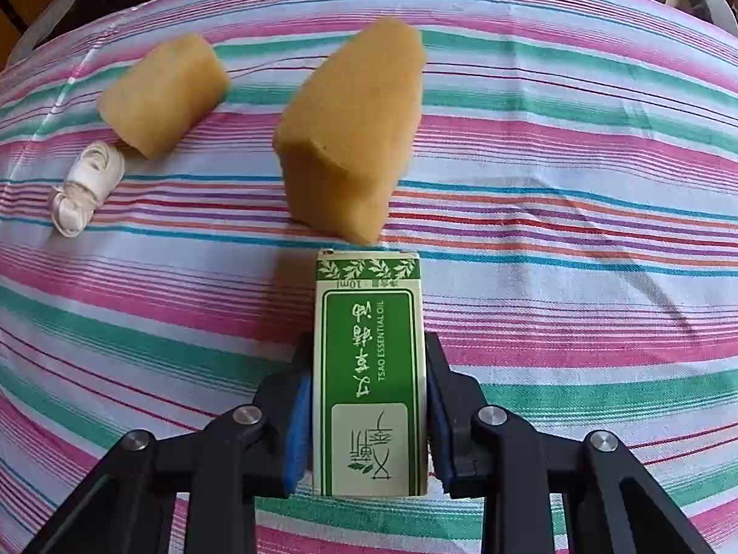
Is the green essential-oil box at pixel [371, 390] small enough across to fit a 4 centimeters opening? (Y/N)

Y

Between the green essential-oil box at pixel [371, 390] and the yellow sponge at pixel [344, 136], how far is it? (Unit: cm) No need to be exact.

Close to 7 centimeters.

